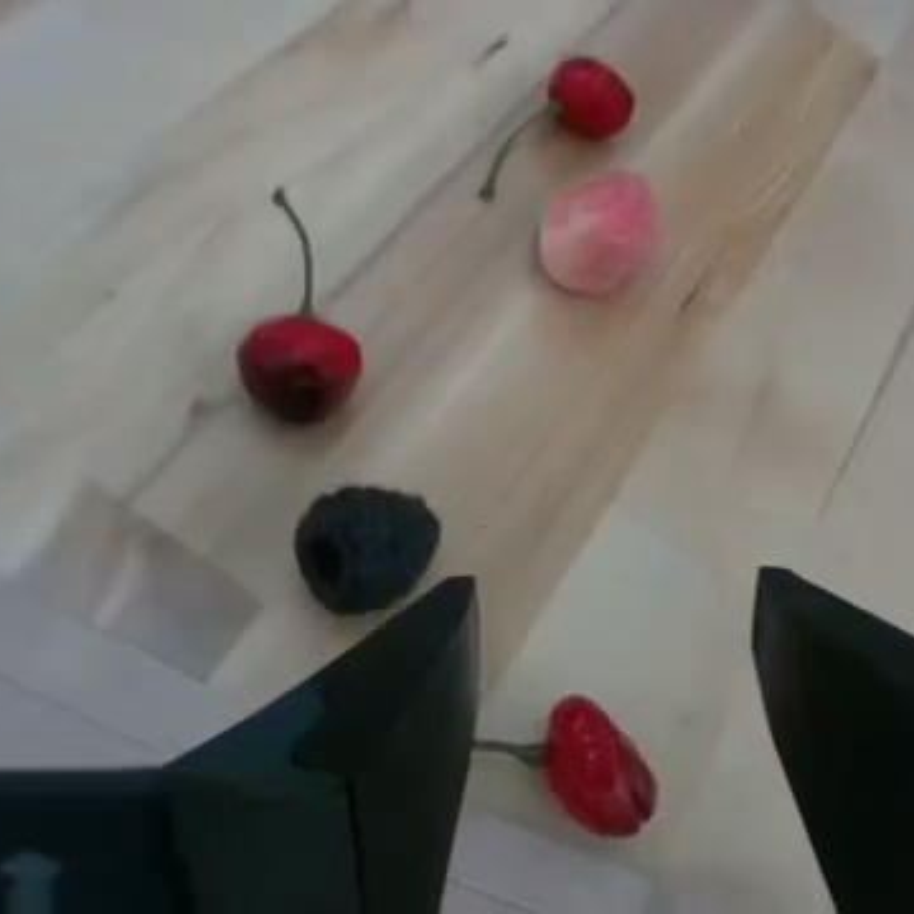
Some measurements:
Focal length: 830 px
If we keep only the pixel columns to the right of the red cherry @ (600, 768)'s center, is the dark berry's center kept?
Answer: No.
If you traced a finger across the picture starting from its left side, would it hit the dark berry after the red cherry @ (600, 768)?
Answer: No.
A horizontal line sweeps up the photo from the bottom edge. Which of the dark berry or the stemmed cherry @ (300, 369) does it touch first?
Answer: The dark berry.
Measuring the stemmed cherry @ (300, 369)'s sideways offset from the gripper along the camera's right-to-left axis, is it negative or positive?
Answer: Positive.
